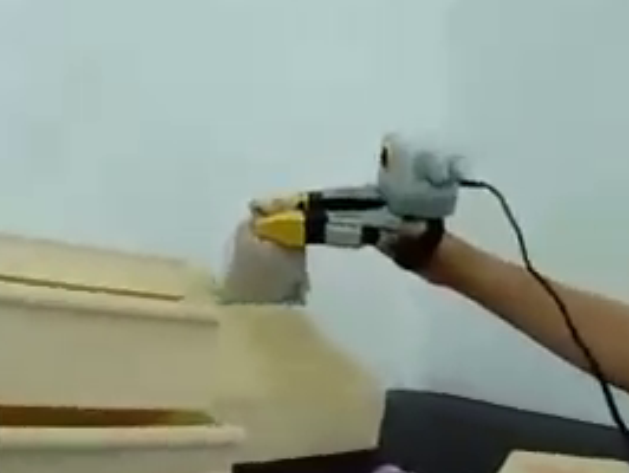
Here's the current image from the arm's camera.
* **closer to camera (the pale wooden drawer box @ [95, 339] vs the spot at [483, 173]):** the pale wooden drawer box @ [95, 339]
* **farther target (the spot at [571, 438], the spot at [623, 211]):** the spot at [623, 211]
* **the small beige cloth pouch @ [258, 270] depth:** 48.0 centimetres
